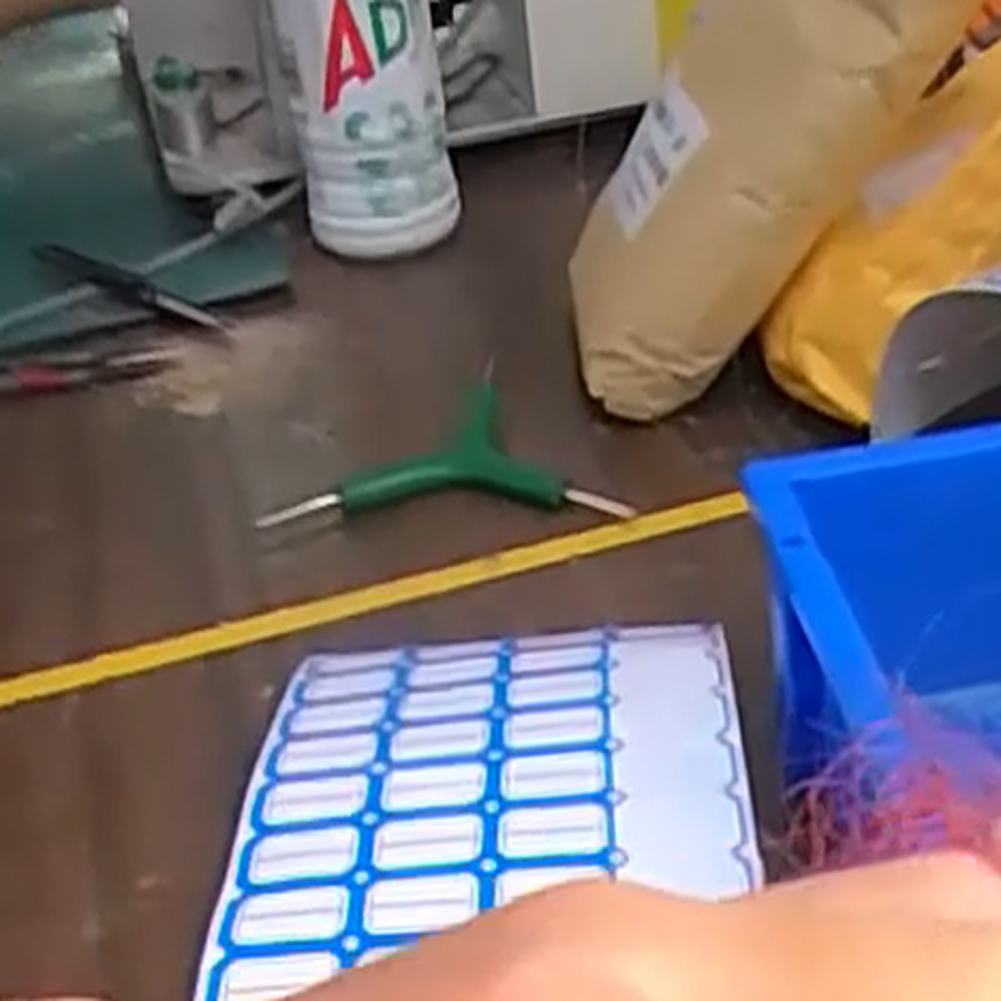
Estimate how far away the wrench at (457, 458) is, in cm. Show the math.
Edge pixels: (254, 522), (639, 513)
True size across the view ≈ 13.3 cm
Size in the image = √((639 - 254)² + (522 - 513)²) = 385 px
Focal length ≈ 1670 px
Depth = focal length · true size / size in the image = 1670 · 13.3 / 385 = 57.7 cm
